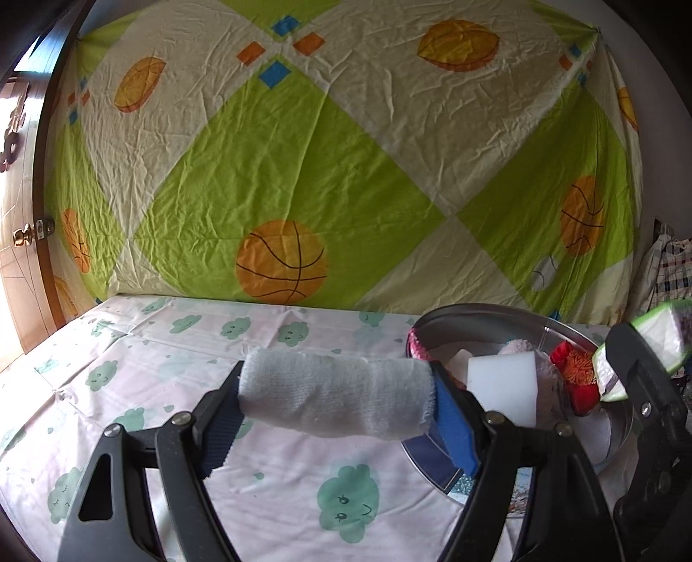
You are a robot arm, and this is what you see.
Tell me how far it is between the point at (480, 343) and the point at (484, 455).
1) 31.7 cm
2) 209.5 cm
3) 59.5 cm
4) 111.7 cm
1
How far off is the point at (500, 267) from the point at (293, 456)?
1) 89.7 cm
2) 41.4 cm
2
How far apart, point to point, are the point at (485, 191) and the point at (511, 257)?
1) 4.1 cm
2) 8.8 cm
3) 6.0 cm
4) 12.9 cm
4
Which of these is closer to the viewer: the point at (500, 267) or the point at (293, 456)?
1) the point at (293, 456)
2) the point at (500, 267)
1
